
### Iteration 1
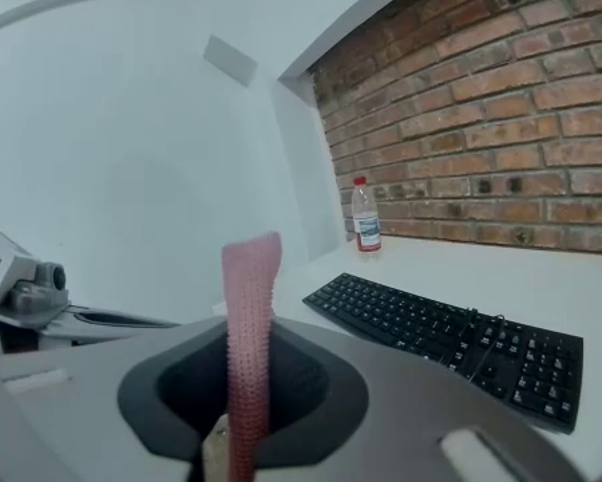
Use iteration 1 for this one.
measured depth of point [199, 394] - 64 millimeters.

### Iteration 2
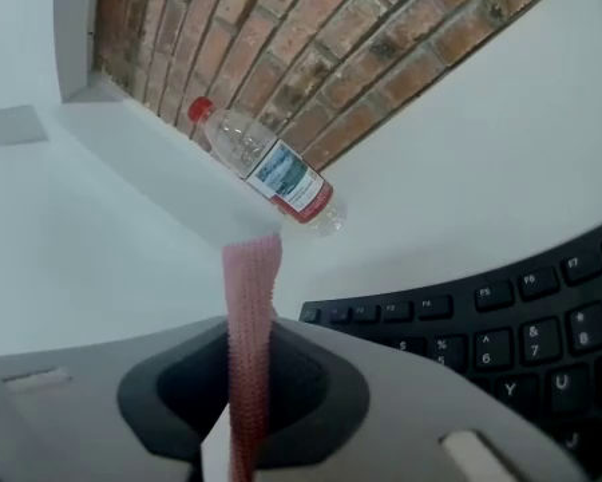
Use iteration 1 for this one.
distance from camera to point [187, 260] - 639 millimeters.

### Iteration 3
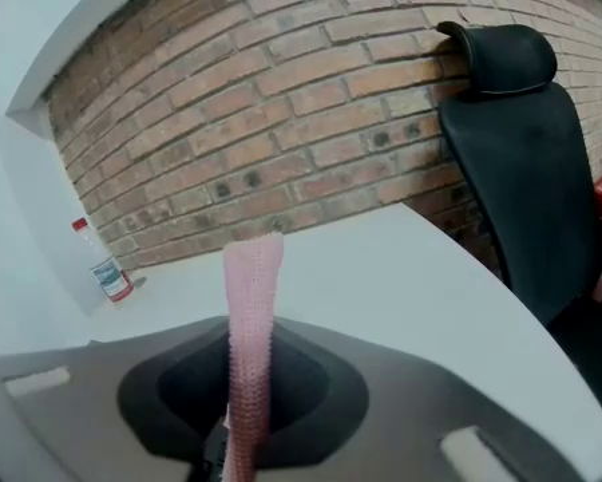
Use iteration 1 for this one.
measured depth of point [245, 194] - 725 millimeters.
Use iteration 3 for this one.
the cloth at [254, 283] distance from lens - 91 millimeters.
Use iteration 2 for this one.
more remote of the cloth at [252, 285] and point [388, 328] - Point [388, 328].
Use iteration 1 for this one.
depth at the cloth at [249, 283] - 88 millimeters.
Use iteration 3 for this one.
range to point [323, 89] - 349 millimeters.
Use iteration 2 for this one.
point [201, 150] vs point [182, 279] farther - Point [201, 150].
